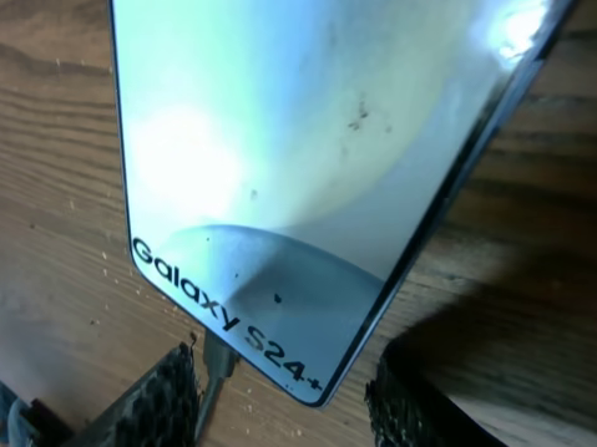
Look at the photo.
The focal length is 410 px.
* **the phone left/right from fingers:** right 3 mm
